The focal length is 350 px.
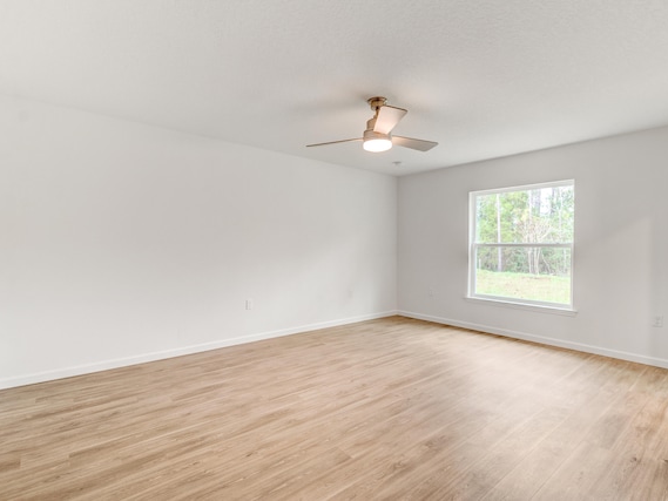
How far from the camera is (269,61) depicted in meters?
2.40

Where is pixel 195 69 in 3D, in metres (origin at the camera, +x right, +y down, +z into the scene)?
(-0.99, -1.30, 2.54)

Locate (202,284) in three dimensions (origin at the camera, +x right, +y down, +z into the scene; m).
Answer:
(-1.51, 0.39, 4.08)

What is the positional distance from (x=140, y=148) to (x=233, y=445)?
303 centimetres

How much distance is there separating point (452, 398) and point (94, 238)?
11.6 feet

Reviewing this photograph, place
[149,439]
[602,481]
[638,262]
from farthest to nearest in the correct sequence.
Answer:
1. [638,262]
2. [149,439]
3. [602,481]

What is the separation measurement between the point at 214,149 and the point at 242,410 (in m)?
2.91

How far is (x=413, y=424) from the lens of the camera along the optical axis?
7.87ft

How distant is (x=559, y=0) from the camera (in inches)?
70.1

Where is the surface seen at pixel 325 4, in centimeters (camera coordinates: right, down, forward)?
(-4, -128, 184)

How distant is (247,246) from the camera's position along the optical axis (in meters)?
4.46

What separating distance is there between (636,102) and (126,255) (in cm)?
489

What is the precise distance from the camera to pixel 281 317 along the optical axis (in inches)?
188

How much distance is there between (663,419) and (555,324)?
195cm

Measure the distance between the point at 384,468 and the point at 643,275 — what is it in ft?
11.8

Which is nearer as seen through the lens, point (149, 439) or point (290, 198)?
point (149, 439)

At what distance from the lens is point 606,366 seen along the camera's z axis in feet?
11.7

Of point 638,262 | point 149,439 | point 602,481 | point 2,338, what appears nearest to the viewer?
point 602,481

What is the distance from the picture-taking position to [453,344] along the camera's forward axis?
4.38 m

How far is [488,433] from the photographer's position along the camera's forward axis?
228 cm

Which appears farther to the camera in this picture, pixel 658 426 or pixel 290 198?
pixel 290 198

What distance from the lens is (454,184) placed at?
5409mm
